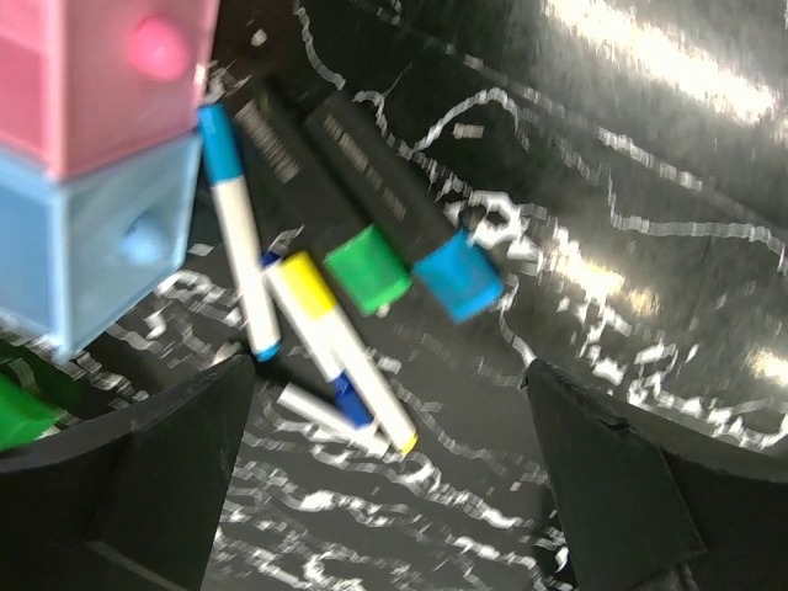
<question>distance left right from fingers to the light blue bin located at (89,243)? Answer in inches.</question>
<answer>4.1 inches to the left</answer>
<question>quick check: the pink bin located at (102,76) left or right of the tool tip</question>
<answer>Left</answer>
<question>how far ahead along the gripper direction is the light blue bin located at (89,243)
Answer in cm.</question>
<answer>4.0 centimeters</answer>
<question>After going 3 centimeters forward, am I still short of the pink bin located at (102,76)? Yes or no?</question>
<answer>Yes</answer>
